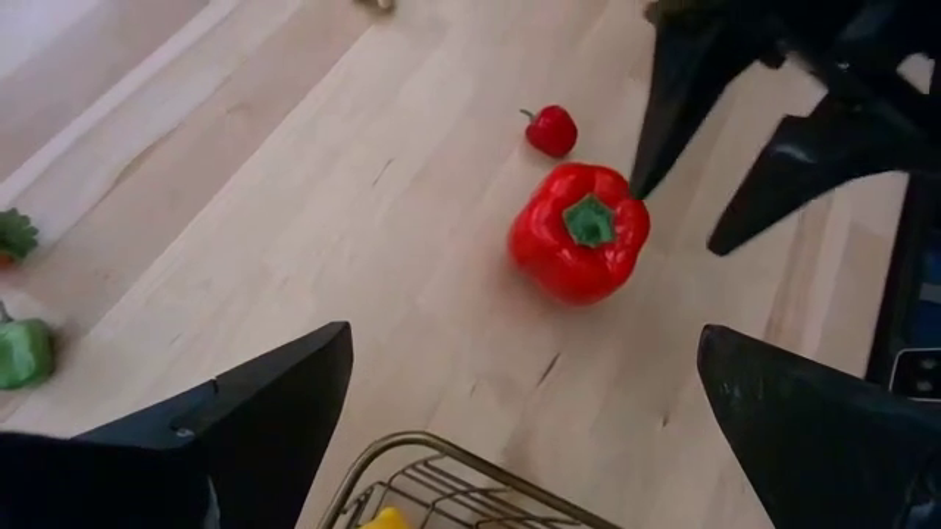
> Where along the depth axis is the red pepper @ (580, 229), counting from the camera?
Around 25.8 centimetres.
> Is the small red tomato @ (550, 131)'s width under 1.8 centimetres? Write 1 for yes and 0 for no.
0
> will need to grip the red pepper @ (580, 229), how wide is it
Around 6.9 centimetres.
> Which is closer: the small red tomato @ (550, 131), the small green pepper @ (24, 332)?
The small green pepper.
